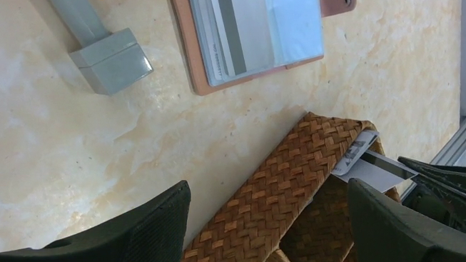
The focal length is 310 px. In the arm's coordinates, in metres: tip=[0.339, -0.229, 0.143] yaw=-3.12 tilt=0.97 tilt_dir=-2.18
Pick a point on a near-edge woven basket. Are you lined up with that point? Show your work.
Near-edge woven basket: pixel (268, 242)
Where the gripper would land if it went straight down: (165, 153)
Gap right in the picture ≈ 0.049 m
Gap up in the picture ≈ -0.064 m
Picture right, in the arm's axes = (cos(yaw), sin(yaw)) = (cos(-3.12), sin(-3.12)) = (-1.000, -0.022)
Picture up, in the arm's axes = (-sin(yaw), cos(yaw)) = (0.022, -1.000)
Move = gap right × picture right + gap up × picture up = 0.049 × (-1.000, -0.022) + (-0.064) × (0.022, -1.000) = (-0.050, 0.063) m
Goal = tip + move = (0.339, -0.229) + (-0.050, 0.063) = (0.289, -0.166) m
Length of the move = √((-0.050)² + 0.063²) = 0.080 m
Lined up (within 0.02 m)? 0.080 ≥ 0.02, so no
